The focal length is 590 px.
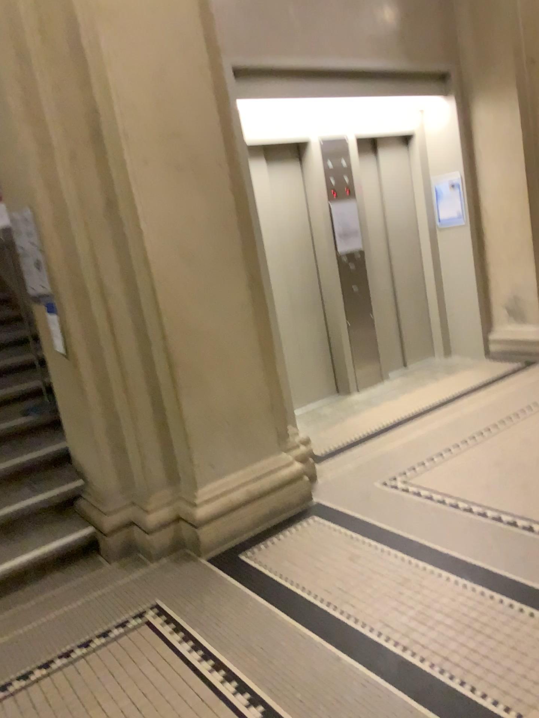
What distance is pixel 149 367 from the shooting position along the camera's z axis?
297 centimetres

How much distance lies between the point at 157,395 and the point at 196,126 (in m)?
1.35

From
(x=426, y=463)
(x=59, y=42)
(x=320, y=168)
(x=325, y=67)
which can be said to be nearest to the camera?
(x=59, y=42)

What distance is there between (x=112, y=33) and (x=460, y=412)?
3.18 m

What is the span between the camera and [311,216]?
4992 mm

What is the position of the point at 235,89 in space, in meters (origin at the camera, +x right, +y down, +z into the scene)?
(-0.23, -1.82, 4.12)

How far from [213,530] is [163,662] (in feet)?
2.79

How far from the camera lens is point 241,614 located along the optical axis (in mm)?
2379

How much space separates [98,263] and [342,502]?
5.84ft

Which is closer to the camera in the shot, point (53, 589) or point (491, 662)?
point (491, 662)

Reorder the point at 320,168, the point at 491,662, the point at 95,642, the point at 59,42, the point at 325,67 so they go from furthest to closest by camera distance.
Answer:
the point at 320,168, the point at 325,67, the point at 59,42, the point at 95,642, the point at 491,662

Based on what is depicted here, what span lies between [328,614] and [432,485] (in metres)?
1.16

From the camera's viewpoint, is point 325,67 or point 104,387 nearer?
point 104,387

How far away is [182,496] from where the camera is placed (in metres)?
2.98

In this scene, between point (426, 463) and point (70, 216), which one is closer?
point (70, 216)

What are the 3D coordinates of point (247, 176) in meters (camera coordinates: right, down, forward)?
(-0.12, -1.01, 3.42)

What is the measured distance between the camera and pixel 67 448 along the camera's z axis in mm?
3504

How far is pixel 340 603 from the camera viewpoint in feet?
7.66

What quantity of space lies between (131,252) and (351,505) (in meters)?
1.72

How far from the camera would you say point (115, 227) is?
2840 mm

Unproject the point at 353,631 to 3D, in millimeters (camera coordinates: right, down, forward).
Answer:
(312, 1021, 2156)

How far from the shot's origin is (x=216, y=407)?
10.00 feet

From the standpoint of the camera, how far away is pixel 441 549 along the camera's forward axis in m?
2.58
